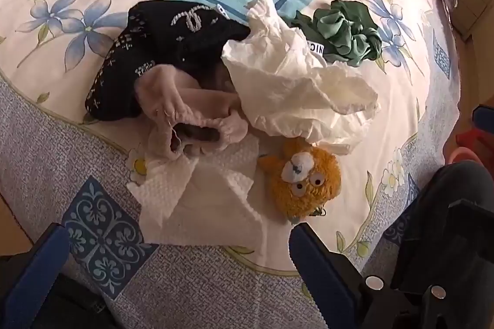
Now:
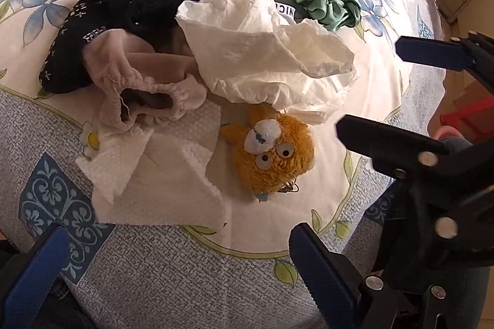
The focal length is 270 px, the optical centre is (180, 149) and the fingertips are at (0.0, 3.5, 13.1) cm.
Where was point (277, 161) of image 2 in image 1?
[310, 189]
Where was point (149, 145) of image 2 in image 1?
[194, 173]
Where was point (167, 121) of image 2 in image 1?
[211, 152]
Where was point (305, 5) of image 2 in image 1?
[332, 40]
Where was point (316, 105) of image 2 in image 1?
[343, 138]
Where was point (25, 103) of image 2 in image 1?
[70, 127]
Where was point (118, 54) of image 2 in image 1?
[171, 91]
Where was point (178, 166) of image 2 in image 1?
[222, 193]
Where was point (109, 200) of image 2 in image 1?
[158, 223]
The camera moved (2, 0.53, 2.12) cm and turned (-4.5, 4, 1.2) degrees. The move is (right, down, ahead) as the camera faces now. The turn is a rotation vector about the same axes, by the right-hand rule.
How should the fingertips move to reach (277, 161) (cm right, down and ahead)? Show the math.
In image 1: (310, 189)
Lens distortion: too large to triangulate
Estimated depth ≈ 16.2 cm
Right of the camera ≈ 6.1 cm
Down from the camera ≈ 0.8 cm
Offset = (right, down, depth) − fingertips = (6.1, 0.8, 16.2) − (0.0, 3.5, 13.1) = (6.1, -2.7, 3.1) cm
If I closed now, would that point be between the fingertips? no
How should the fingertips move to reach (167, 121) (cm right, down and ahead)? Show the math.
In image 1: (211, 152)
Lens distortion: small
Corrected for the turn = (211, 152) rotated by (4.5, -4, -1.2) degrees = (192, 130)
Parallax in x = 192 − 167 = 25 px
Pixels from centre = 192 − 180 = 12 px
Depth = (focal length × move right − pixels from centre × move ahead) / parallax = (270 × 2 − 12 × 2.12) / 25 = (540 − 25.44) / 25 = 514.56 / 25 = 20.6 cm
Right of the camera = (x − centre x) × depth / focal length = (167 − 180) × 20.6 / 270 = -1.0 cm
Down from the camera = (y − centre y) × depth / focal length = (121 − 149) × 20.6 / 270 = -2.1 cm
Offset = (right, down, depth) − fingertips = (-1.0, -2.1, 20.6) − (0.0, 3.5, 13.1) = (-1.0, -5.6, 7.5) cm
If I closed now, would that point be between the fingertips? no
